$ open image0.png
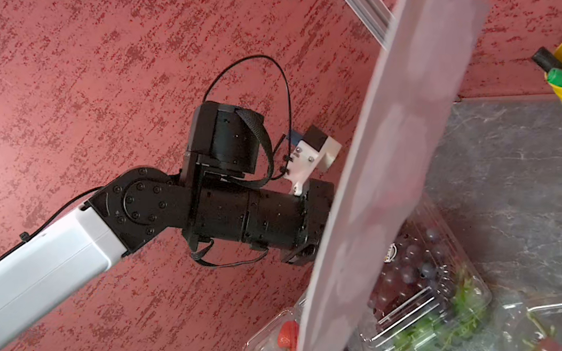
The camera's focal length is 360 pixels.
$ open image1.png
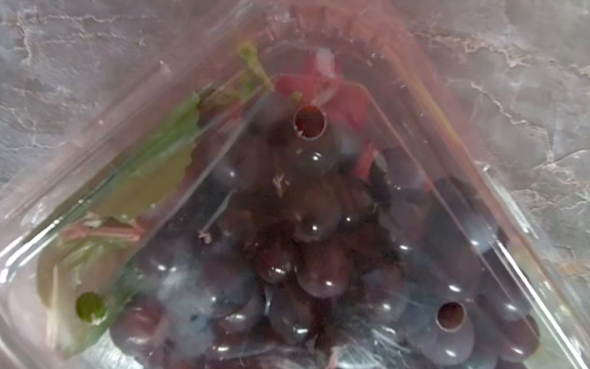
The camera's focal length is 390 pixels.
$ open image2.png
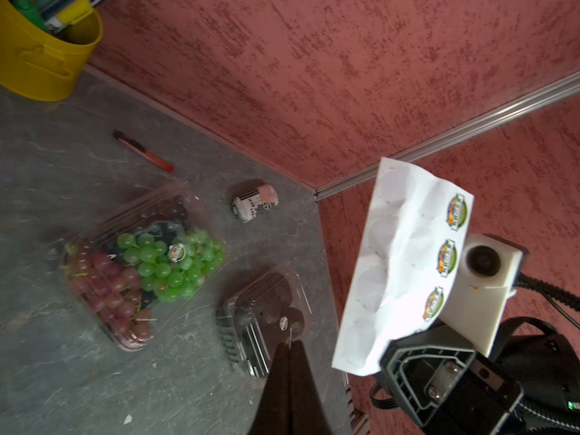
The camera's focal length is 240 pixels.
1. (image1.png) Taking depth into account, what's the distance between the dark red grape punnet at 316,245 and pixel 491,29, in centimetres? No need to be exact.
14cm
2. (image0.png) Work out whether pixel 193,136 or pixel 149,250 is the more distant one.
pixel 149,250
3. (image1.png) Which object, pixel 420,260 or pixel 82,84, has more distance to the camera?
pixel 82,84
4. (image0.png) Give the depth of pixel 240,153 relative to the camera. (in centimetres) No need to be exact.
35cm
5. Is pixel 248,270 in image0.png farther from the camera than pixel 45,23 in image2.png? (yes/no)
yes
